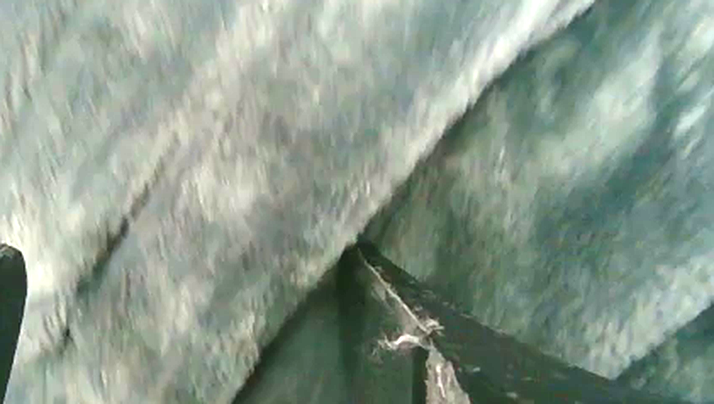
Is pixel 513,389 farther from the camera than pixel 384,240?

No

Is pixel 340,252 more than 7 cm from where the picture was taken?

Yes

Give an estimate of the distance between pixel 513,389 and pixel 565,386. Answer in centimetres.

Approx. 0.7 cm

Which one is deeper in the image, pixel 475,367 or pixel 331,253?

Pixel 331,253

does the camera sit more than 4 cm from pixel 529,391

Yes

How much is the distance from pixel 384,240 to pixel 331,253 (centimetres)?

Approx. 1.2 cm

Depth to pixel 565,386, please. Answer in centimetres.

Approx. 8.1 cm

